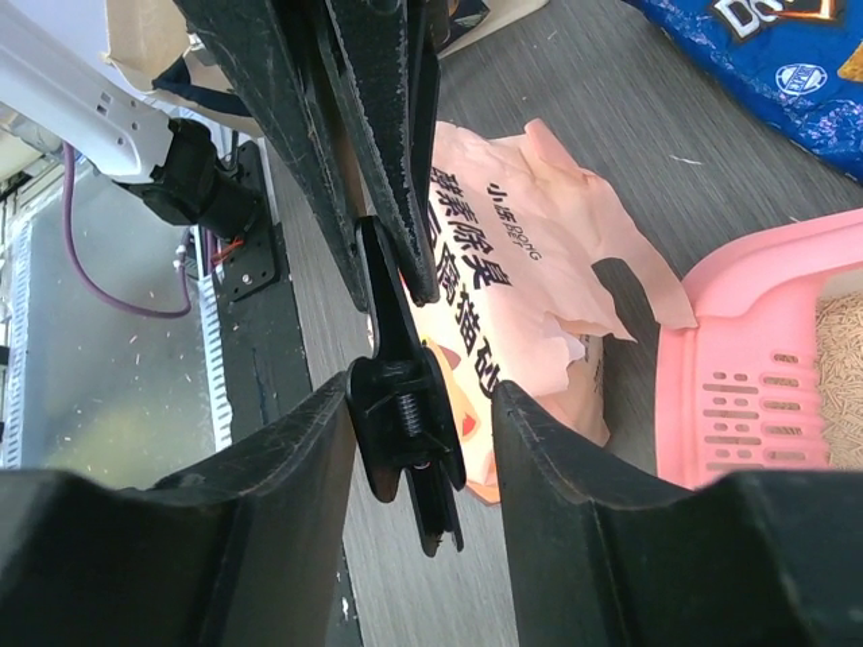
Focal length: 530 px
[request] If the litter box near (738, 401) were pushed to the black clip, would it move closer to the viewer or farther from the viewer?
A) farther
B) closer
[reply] B
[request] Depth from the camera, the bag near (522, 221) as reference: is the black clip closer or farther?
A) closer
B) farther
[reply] A
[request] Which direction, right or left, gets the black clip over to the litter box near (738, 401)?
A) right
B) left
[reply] A
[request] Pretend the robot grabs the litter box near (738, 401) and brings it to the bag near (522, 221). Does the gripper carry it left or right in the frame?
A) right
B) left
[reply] B
